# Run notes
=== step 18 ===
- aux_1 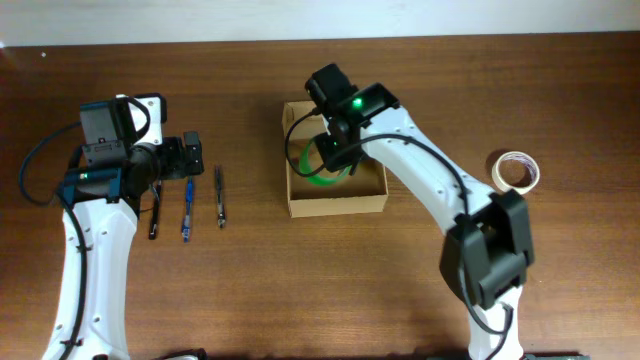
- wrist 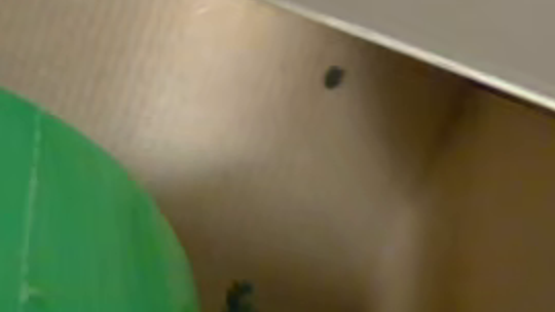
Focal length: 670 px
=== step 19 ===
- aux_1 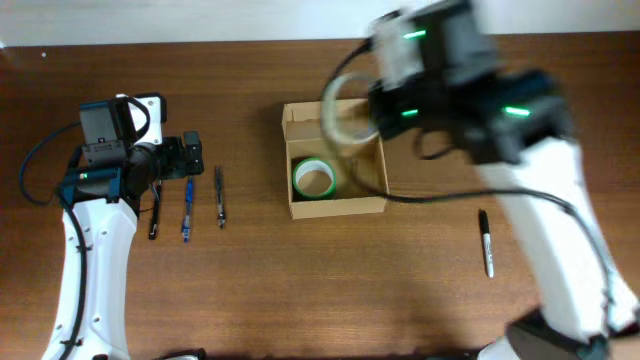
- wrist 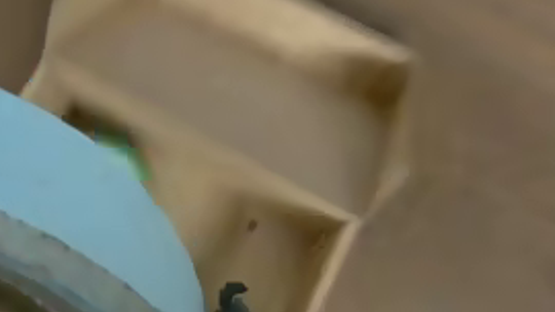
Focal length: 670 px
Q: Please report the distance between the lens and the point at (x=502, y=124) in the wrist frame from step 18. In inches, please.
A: 7.2
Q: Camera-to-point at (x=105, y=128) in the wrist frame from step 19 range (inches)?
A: 16.1
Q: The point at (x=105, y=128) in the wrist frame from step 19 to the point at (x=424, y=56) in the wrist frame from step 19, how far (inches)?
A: 9.3
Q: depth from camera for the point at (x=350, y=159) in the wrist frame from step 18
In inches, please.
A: 8.3
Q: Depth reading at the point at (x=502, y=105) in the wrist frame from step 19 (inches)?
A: 19.4
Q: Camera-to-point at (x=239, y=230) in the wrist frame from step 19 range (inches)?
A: 17.8
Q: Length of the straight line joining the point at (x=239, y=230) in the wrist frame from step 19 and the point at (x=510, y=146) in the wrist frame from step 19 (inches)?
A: 7.8
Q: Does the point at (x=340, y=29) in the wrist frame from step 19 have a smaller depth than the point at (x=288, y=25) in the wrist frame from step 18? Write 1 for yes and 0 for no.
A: 0
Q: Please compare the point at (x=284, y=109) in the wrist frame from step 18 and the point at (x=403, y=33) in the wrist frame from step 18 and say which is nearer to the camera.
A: point at (x=403, y=33) in the wrist frame from step 18
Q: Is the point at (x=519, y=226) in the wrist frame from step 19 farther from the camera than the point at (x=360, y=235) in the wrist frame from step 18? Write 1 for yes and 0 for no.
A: 1
